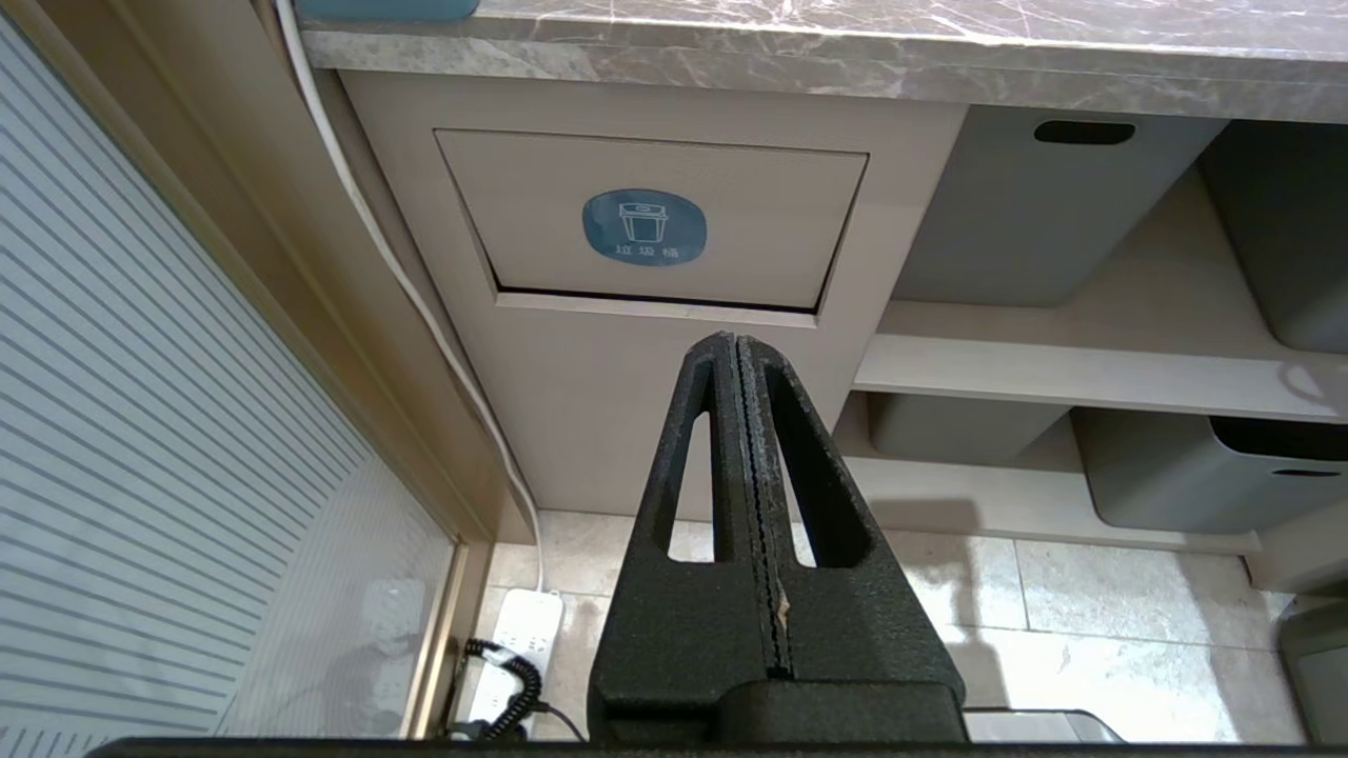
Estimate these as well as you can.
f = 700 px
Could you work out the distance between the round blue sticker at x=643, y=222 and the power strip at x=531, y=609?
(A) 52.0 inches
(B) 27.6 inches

B

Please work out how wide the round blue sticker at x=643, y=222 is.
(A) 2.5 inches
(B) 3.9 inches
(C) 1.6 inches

B

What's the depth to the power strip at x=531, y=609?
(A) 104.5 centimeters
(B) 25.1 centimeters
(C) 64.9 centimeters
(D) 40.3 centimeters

A

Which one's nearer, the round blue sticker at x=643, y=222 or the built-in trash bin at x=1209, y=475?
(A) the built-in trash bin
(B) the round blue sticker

B

